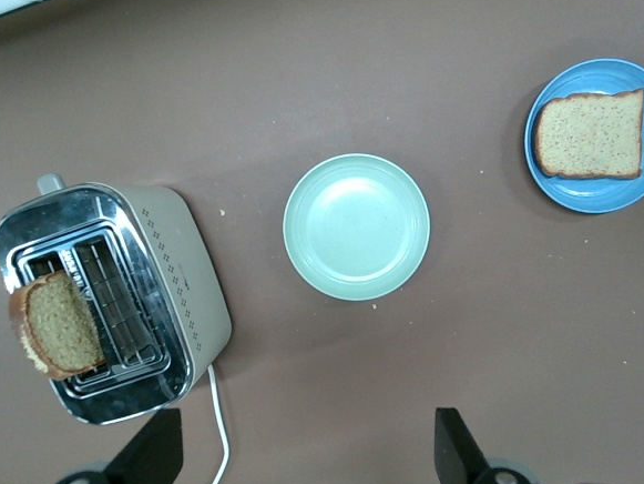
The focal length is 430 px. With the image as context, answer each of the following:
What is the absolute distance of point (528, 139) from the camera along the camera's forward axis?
0.563 meters

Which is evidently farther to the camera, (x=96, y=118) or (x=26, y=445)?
(x=26, y=445)

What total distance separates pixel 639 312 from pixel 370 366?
15.56 inches

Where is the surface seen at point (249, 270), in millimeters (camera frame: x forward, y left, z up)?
(620, 103, -41)

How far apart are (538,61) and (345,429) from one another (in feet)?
1.927

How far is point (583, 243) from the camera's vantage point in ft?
1.936

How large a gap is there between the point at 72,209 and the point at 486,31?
546mm

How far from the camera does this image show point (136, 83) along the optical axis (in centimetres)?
60.1

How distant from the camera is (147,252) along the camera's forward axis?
1.450 ft

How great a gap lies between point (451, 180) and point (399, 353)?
0.259m

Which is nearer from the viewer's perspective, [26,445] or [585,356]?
[585,356]

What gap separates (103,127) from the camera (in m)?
0.610

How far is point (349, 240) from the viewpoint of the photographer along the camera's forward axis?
0.601 meters

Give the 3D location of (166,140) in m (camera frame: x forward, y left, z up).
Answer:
(0.607, 0.215, 0.141)

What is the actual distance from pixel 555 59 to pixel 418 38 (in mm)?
187

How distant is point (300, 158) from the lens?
600 mm

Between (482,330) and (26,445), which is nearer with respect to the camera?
(482,330)

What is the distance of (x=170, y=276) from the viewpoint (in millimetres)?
463

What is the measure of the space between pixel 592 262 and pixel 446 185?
0.237 meters

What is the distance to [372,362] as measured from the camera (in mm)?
625

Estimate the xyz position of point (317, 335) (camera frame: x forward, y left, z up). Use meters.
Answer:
(0.625, 0.006, -0.137)
